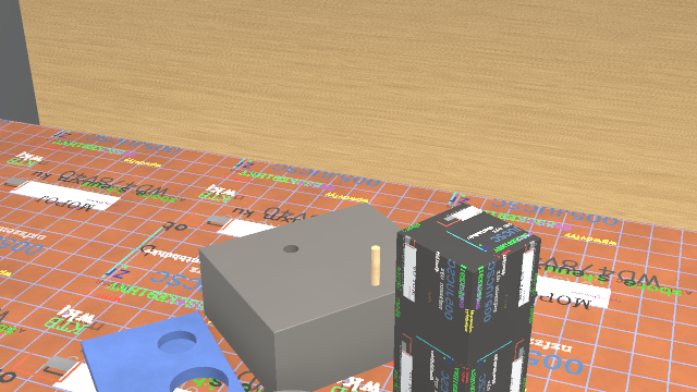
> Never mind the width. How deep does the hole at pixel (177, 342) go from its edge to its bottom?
0.007 m
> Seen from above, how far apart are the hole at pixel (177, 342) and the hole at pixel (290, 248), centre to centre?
0.097 m
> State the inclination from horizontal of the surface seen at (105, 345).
0 deg
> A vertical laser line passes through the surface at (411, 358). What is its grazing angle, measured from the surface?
0 deg
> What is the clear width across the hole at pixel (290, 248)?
0.012 m
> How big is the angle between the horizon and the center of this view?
27 deg
